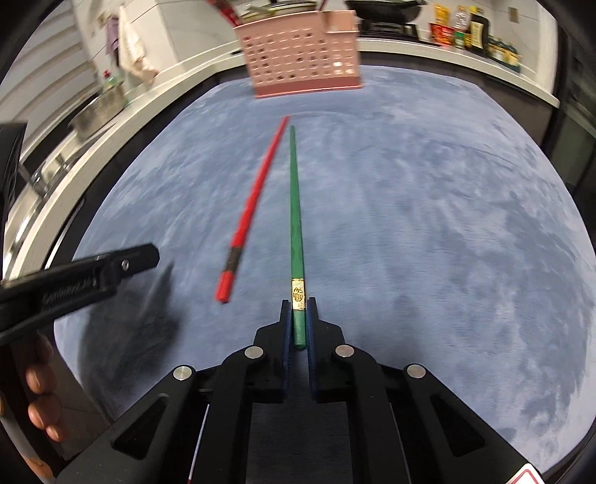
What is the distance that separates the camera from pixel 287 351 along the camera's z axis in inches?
3.09

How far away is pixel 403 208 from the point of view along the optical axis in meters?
0.158

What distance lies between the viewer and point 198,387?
0.059 m

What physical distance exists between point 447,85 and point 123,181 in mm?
627

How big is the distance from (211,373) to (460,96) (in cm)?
49.6

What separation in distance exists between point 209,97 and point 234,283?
0.481m

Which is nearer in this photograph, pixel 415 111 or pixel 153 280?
pixel 153 280

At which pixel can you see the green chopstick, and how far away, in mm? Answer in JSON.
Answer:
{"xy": [297, 223], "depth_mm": 165}

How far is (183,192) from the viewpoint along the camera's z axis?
0.219m

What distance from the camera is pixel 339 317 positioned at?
0.414ft

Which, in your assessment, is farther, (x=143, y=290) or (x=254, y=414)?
(x=143, y=290)

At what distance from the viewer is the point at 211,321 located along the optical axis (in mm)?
138

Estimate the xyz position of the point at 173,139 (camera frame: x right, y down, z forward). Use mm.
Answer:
(-215, -190, 317)

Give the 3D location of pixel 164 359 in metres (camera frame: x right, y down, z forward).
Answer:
(-0.094, 0.076, 0.127)

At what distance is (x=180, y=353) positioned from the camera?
0.128 m

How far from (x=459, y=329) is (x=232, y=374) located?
0.123 metres

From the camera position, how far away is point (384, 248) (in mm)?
144
